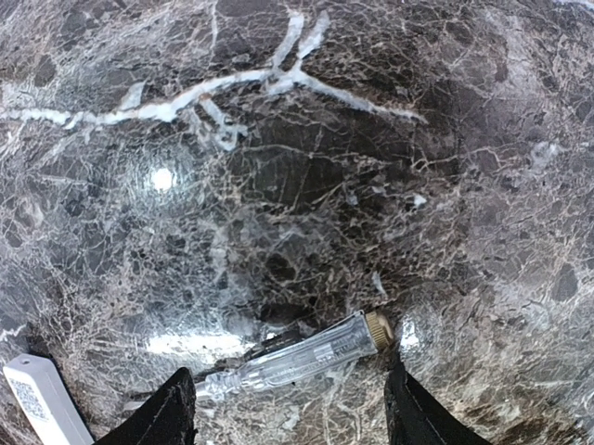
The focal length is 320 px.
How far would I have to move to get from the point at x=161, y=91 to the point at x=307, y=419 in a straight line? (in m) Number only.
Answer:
0.144
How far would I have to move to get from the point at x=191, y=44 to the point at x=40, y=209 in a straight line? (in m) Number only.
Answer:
0.102
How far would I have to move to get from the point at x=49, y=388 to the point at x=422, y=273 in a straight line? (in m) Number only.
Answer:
0.193
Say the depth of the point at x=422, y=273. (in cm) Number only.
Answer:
10.3
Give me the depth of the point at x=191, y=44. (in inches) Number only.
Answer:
3.9
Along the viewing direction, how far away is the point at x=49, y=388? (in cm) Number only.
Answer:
12.3
